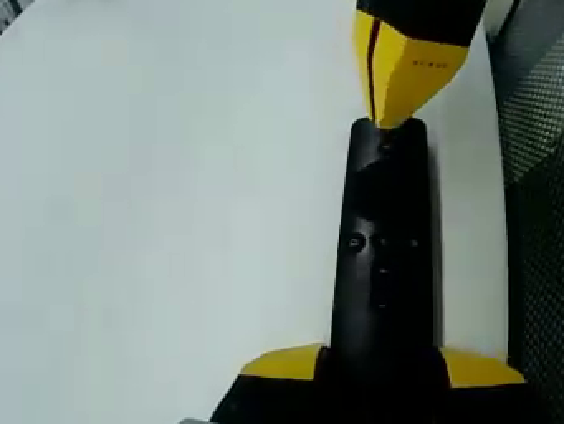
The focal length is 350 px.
point (x=230, y=166) vs point (x=485, y=376) farther: Point (x=230, y=166).
closer to viewer point (x=144, y=285) vs point (x=389, y=30): Point (x=389, y=30).
point (x=128, y=317) camera range: 163 mm.
